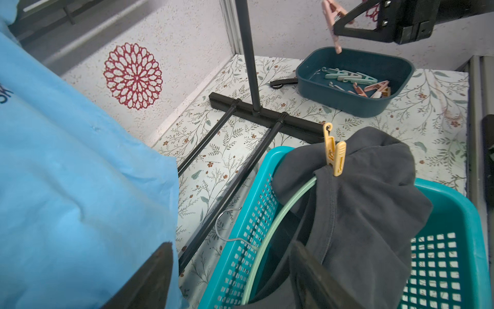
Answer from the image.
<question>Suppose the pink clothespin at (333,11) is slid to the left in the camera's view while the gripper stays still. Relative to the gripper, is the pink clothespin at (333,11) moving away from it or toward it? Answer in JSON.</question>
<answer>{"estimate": "toward it"}</answer>
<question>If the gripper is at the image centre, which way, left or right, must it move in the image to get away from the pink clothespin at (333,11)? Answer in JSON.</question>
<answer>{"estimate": "left"}</answer>
